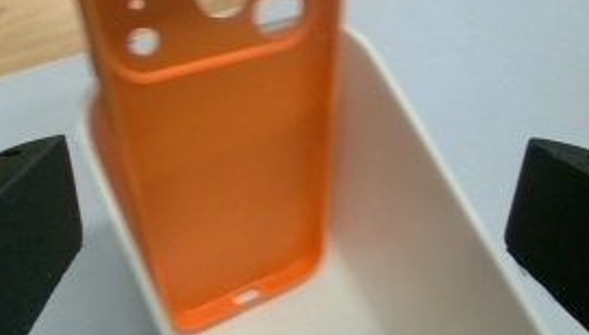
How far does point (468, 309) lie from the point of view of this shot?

0.156 metres

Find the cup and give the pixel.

Not in view

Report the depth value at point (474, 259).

0.147 metres

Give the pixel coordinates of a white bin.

(409, 264)

